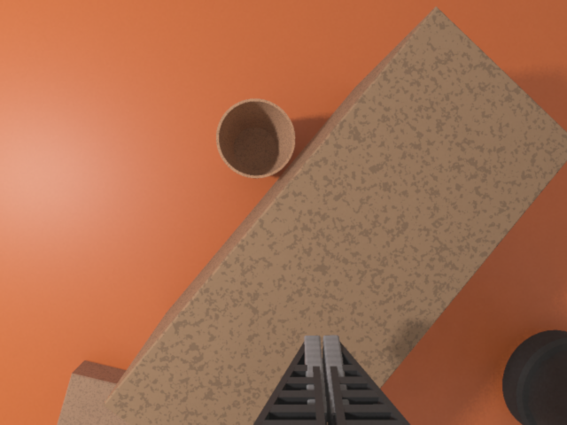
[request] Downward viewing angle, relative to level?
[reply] 84°
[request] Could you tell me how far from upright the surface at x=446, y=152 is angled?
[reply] 90°
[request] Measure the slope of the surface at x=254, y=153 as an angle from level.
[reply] 0°
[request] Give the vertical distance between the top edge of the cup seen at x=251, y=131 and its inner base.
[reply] 5.3cm
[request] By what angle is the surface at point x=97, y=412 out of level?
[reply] 0°
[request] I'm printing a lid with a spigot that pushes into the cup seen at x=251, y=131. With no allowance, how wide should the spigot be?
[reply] 4.5cm
